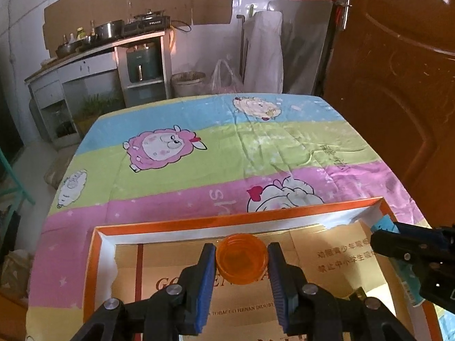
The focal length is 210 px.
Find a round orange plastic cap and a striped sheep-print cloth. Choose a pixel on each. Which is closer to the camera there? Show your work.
Round orange plastic cap: at (242, 263), depth ~ 11.2 cm
Striped sheep-print cloth: at (245, 147), depth ~ 29.4 cm
Depths: 11.2 < 29.4
Closer to the camera: round orange plastic cap
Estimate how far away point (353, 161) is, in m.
0.295
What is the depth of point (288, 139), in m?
0.317
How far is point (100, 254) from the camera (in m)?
0.154
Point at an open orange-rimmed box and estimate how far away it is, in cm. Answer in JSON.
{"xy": [238, 218], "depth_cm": 17.9}
